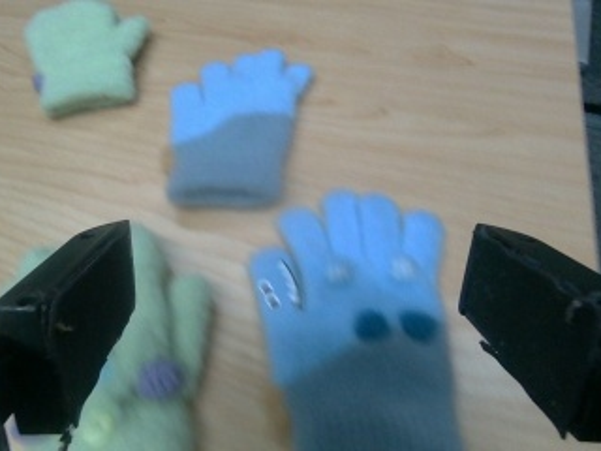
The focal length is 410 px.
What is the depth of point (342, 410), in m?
0.141
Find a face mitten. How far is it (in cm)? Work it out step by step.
Position in the image: (346, 294)
Edge pixels: (264, 331), (444, 315)
Apparent span = √((444 − 264)² + (331 − 315)²) = 181 px
True span ≈ 7.2 cm
Distance from the camera = focal length × true span ÷ apparent span = 410 × 7.2 ÷ 181 = 16.3 cm
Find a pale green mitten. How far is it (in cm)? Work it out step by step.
Position in the image: (83, 44)
Edge pixels: (34, 64), (141, 44)
Apparent span = √((141 − 34)² + (64 − 44)²) = 109 px
True span ≈ 7.3 cm
Distance from the camera = focal length × true span ÷ apparent span = 410 × 7.3 ÷ 109 = 27.5 cm
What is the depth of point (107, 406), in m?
0.143
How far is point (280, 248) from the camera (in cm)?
19.0
